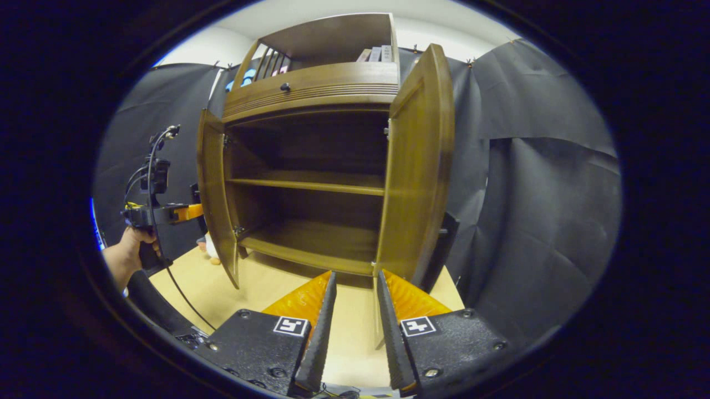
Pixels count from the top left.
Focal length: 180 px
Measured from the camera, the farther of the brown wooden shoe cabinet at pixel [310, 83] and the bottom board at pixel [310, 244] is the bottom board.
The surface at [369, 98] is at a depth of 0.332 m.
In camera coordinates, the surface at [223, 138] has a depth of 0.408 m.
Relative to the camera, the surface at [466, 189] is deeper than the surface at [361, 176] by 0.373 m.
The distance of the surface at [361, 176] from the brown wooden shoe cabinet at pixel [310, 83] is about 0.364 m.
